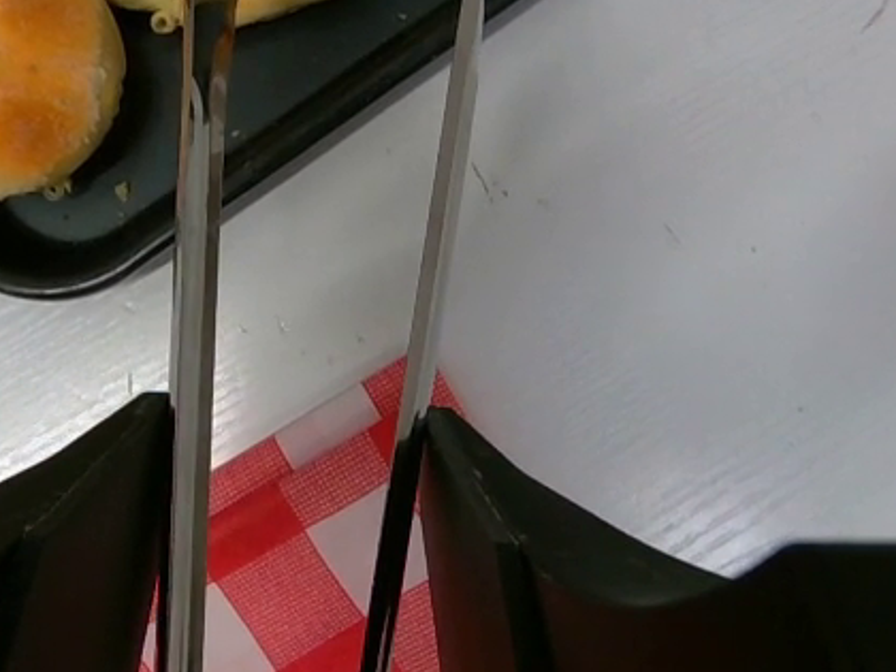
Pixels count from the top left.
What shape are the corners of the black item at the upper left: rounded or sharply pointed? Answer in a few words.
Rounded corners
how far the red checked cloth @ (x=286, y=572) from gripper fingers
About 9.2 cm straight-line.
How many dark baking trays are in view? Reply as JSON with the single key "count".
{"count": 1}
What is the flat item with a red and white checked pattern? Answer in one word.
Cloth
